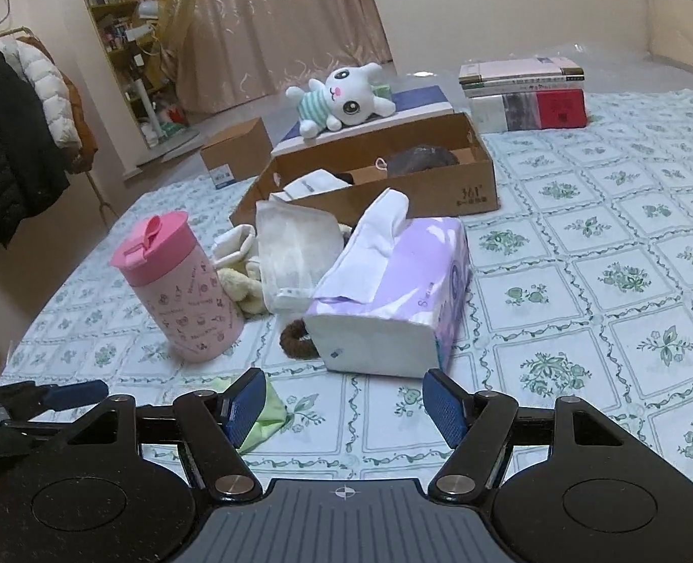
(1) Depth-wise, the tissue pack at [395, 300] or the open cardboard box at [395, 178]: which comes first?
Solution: Looks like the tissue pack.
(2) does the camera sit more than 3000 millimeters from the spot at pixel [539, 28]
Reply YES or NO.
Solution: NO.
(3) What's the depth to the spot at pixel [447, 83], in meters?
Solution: Estimated at 1.020 meters.
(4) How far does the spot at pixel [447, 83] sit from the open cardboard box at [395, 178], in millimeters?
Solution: Roughly 825 millimeters.
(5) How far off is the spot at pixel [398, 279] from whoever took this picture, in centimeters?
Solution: It's 26.1 centimeters away.
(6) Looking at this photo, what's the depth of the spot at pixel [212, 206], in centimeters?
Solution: The depth is 72.8 centimeters.
